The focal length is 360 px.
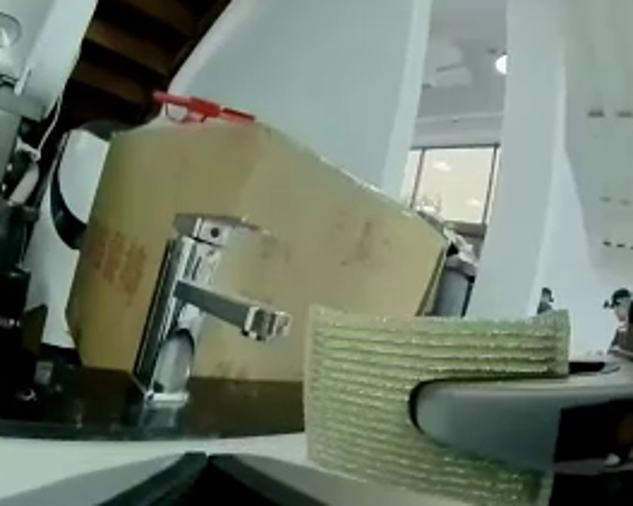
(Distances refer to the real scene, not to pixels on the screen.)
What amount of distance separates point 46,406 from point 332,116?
3.624ft

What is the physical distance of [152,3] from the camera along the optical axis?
147.4 centimetres

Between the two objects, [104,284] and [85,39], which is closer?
[104,284]

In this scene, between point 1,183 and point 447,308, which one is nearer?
point 1,183

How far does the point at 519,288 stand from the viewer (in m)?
1.457

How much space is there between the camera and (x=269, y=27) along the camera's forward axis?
150.8 cm

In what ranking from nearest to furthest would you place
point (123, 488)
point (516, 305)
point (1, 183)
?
point (123, 488) → point (1, 183) → point (516, 305)

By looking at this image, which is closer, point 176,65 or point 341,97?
point 341,97

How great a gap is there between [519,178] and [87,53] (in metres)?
2.208

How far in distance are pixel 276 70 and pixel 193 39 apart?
675 mm

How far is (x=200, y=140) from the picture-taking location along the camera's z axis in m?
0.438

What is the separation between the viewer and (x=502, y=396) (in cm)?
13.1

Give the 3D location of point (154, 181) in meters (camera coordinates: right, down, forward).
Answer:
(-0.233, -0.111, 0.495)

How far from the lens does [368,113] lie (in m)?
1.041

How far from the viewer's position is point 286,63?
1.362m

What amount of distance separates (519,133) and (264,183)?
158.7cm

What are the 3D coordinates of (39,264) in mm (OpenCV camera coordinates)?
(-905, 29, 968)

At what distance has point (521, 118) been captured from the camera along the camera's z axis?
1590mm

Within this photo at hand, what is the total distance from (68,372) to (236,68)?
169.4 cm

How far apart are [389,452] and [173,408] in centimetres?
20.6

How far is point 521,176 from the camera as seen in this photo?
1.546 meters

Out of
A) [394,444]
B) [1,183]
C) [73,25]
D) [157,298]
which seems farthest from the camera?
[73,25]

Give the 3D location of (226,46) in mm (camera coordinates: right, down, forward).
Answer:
(-414, -1092, 1745)
